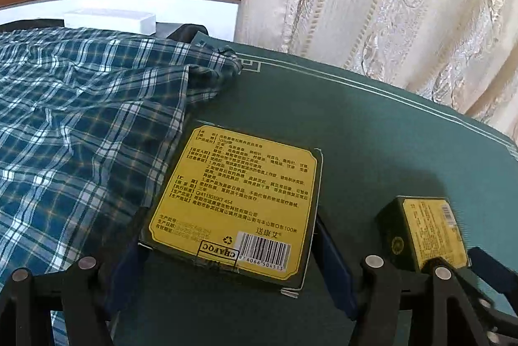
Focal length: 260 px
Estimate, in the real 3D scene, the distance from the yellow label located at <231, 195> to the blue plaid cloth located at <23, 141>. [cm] 17 cm
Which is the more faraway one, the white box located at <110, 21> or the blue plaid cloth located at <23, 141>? the white box
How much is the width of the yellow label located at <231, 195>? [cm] 6 cm
